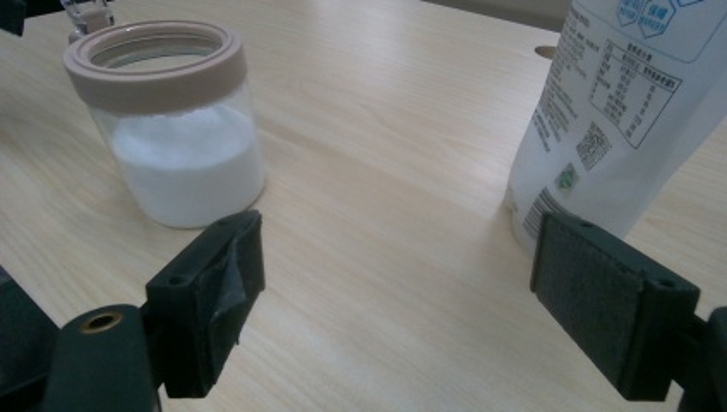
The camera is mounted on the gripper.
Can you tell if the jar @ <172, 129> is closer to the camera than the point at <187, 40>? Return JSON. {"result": true}
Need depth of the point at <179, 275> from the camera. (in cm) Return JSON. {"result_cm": 6.6}
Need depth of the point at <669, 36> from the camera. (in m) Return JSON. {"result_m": 0.123}
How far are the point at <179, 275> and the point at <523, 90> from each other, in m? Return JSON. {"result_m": 0.383}
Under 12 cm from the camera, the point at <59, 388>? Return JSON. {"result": true}
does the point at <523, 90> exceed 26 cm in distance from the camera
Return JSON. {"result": true}
